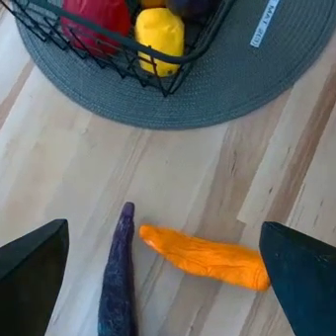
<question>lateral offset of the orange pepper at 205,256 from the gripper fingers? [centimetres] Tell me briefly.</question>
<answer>Taken left-right from the claw, the orange pepper at 205,256 is located 4.5 centimetres right.</answer>
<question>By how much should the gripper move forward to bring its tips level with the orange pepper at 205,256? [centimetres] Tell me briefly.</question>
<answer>The gripper's remaining advance to be level with the orange pepper at 205,256 is 14.8 centimetres.</answer>
